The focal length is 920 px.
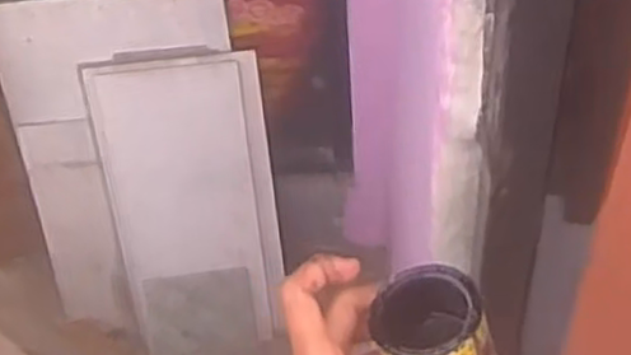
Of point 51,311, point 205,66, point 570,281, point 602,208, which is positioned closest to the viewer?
point 602,208

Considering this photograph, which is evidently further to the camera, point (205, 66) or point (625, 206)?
point (205, 66)

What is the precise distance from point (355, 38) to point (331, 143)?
33.7 cm

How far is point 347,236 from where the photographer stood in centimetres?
195.3

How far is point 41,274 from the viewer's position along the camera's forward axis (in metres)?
1.876

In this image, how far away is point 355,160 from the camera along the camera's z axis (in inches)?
70.71

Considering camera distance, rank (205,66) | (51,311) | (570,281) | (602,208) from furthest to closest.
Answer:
(51,311) > (205,66) > (570,281) > (602,208)

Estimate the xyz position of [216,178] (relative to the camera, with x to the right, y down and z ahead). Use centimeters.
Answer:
(-18.0, 0.2, 169.0)

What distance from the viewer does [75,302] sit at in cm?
187.1

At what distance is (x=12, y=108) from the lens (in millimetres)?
1675

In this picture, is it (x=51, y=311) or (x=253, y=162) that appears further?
(x=51, y=311)

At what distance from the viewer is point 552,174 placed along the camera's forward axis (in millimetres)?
535

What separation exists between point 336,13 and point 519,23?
1105 mm

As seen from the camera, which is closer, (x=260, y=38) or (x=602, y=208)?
(x=602, y=208)

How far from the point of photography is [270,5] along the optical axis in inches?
64.43

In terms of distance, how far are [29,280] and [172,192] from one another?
41.2 cm

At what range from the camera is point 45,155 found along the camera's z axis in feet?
5.678

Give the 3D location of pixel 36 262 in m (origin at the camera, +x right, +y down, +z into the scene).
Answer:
(-0.557, 0.170, 1.871)

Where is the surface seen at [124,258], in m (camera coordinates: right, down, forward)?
(-0.369, 0.157, 1.800)

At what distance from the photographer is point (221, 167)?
1.686 metres

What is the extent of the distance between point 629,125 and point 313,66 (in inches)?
49.68

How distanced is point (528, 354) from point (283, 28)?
1.093 m

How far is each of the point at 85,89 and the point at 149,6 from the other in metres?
0.190
